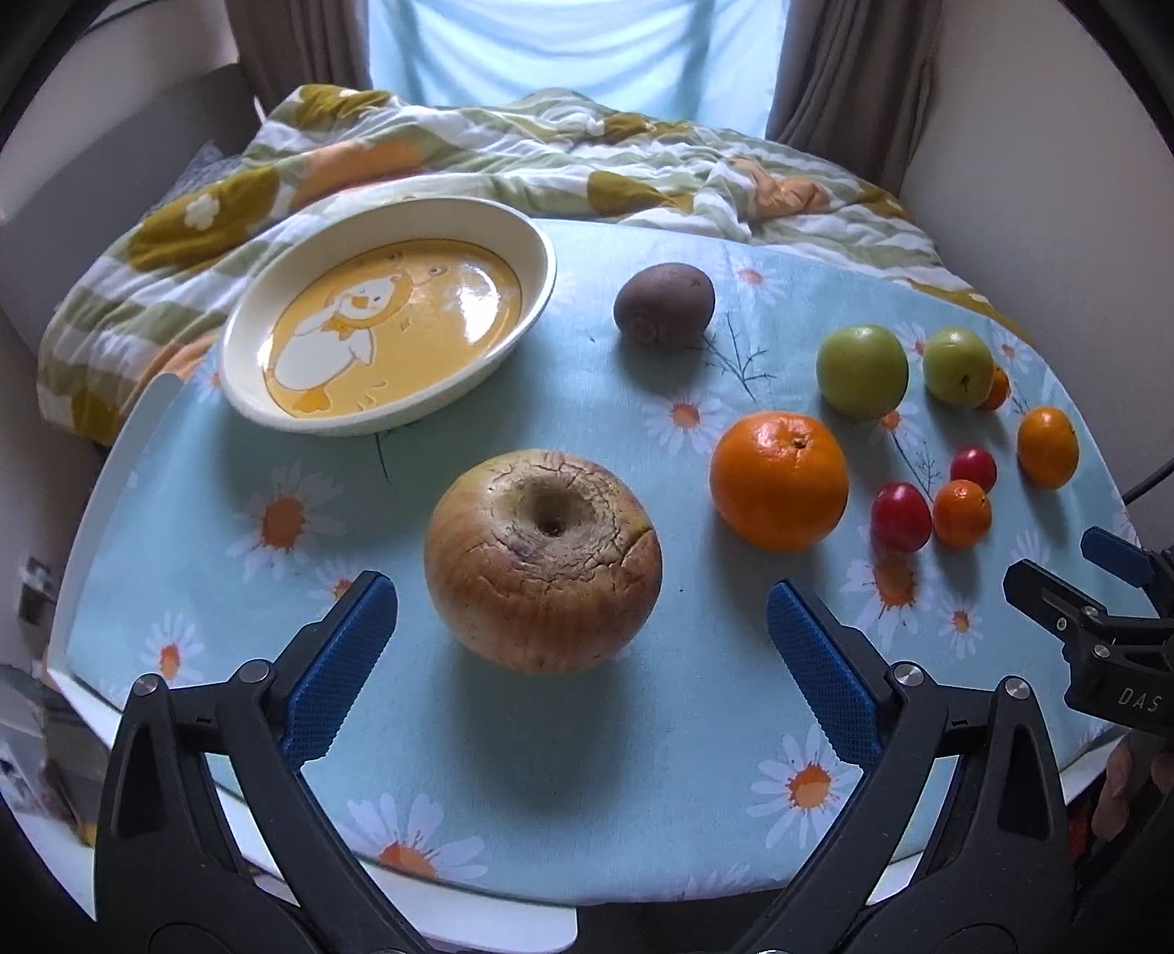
Would pushing the wrinkled apple to the left, as seen from the camera, move it toward the orange at column 777, row 480?

no

Would the orange at column 777, row 480 survive a crop that discards the left half of the image?

yes

Turn the image a quarter turn anticlockwise: which of the kiwi or the wrinkled apple is then nearer the right-hand edge?

the wrinkled apple

